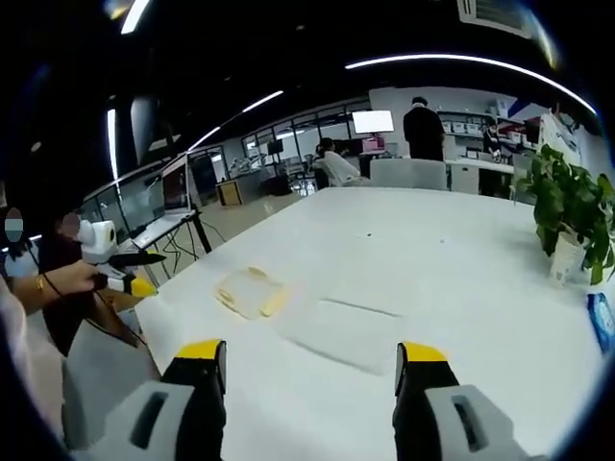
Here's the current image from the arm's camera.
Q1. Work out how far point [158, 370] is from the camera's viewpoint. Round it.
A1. Roughly 0.25 m.

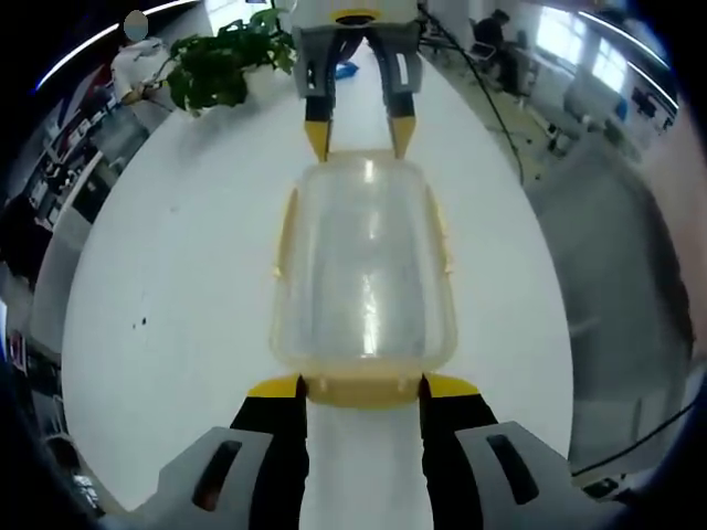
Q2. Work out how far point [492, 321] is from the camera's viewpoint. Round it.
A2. Roughly 0.22 m.

